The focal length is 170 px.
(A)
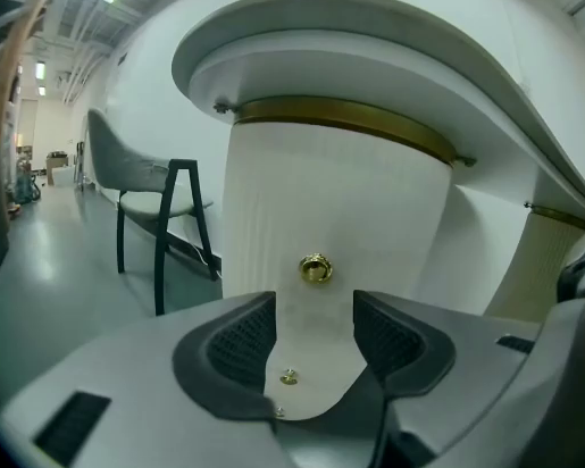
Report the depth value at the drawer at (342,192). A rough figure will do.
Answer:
131 mm
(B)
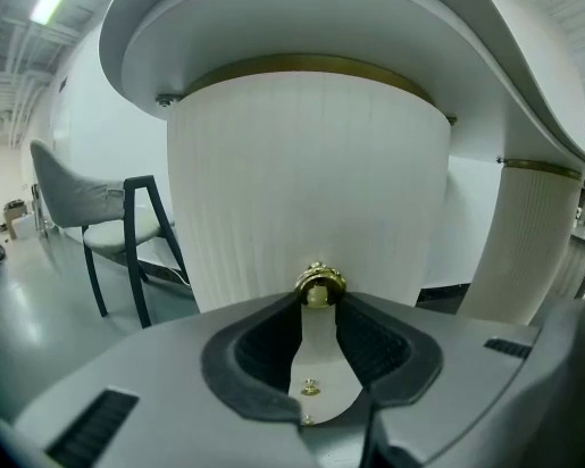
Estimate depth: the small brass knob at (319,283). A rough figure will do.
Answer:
112 mm
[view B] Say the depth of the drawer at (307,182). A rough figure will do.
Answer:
104 mm
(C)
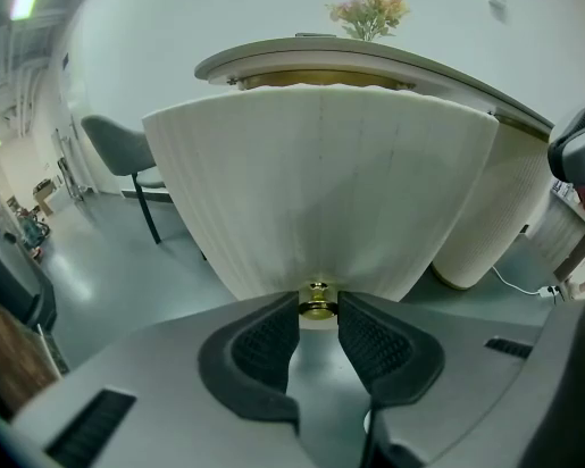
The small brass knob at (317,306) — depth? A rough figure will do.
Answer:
106 mm
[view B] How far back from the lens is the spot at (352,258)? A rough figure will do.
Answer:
115 mm
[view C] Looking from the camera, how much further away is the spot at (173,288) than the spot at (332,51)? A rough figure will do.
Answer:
697 mm
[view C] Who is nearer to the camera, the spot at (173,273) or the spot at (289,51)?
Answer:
The spot at (289,51)
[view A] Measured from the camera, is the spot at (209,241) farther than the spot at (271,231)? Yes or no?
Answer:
Yes
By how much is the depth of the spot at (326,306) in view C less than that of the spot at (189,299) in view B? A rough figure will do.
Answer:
784 mm
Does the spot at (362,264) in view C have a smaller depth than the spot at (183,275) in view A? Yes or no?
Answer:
Yes
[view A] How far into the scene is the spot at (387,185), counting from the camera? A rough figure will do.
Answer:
124 mm
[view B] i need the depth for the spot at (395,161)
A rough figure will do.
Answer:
94 mm
